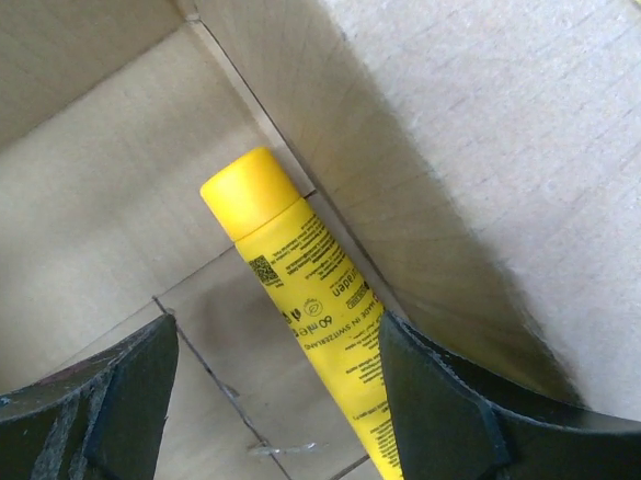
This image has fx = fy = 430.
Question: Should the camera swing right or left to carry the box at pixel column 459, row 139 away from the centre of the view?
Options: left | right
Answer: left

Question: Want the box at pixel column 459, row 139 farther from the image centre? Push it from which side, right or left?
Options: left | right
Answer: left

